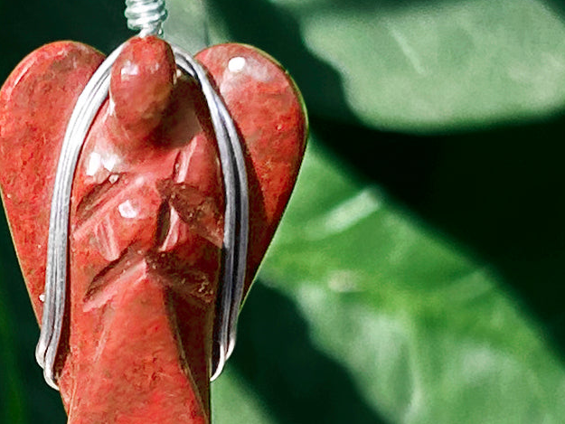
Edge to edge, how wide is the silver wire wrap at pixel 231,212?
Roughly 1.1 cm.
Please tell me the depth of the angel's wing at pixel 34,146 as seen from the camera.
Roughly 12.1 cm.
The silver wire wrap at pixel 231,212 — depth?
Roughly 12.1 cm.
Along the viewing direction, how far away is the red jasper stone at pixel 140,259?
Roughly 12.1 cm.
